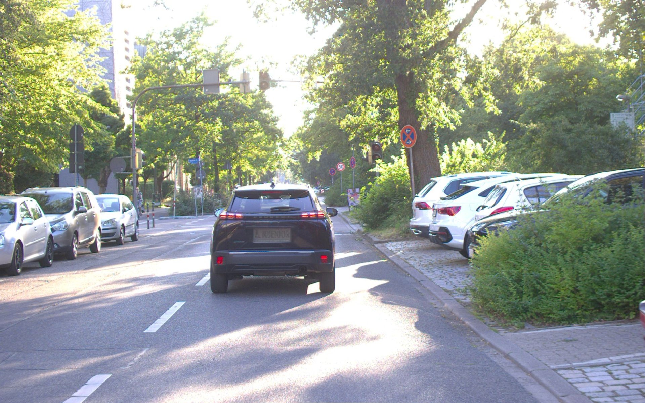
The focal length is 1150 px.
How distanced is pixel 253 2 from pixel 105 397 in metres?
24.2

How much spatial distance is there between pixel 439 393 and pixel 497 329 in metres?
4.34

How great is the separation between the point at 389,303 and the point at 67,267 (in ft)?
33.4

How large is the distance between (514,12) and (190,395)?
66.9ft

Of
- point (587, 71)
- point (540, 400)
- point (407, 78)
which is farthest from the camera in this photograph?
point (587, 71)

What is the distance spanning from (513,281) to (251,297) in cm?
417

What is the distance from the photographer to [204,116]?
242 ft

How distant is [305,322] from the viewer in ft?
42.0

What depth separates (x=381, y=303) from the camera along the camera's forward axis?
593 inches

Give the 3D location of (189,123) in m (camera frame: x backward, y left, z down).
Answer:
(-70.72, 8.05, -4.51)

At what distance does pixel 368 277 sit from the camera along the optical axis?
62.7 feet

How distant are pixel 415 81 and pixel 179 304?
54.4 feet

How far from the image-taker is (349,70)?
103ft

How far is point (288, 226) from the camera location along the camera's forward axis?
15.3 metres

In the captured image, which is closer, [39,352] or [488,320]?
[39,352]

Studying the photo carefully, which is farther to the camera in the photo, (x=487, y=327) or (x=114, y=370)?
(x=487, y=327)

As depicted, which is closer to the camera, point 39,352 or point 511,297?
point 39,352

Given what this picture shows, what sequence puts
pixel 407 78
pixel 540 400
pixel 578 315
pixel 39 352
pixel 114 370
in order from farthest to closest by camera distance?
pixel 407 78
pixel 578 315
pixel 39 352
pixel 114 370
pixel 540 400

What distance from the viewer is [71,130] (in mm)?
38953

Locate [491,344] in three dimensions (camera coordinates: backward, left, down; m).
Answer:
(-11.65, -1.73, 1.47)

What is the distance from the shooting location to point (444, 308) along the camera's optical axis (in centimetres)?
1483

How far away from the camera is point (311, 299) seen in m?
15.4

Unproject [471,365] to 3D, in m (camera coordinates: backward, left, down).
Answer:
(-9.93, -1.30, 1.44)
